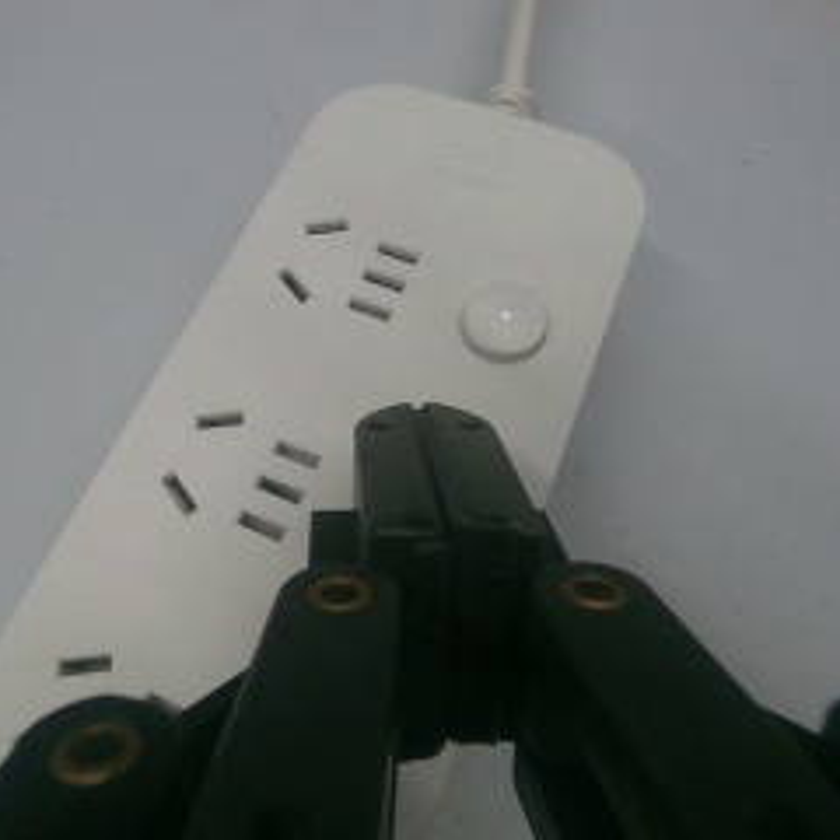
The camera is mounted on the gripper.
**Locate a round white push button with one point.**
(505, 323)

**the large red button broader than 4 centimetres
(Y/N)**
no large red button in view

